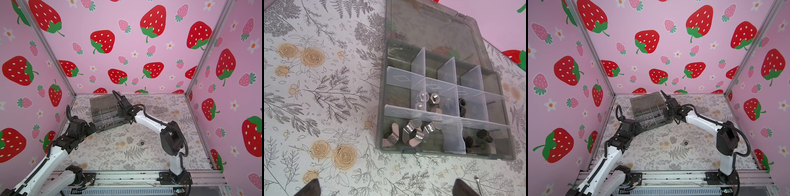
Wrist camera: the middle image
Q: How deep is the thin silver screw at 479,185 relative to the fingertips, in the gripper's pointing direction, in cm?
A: The thin silver screw at 479,185: 12.6 cm.
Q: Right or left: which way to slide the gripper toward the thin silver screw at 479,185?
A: Right, as far as I can tell.
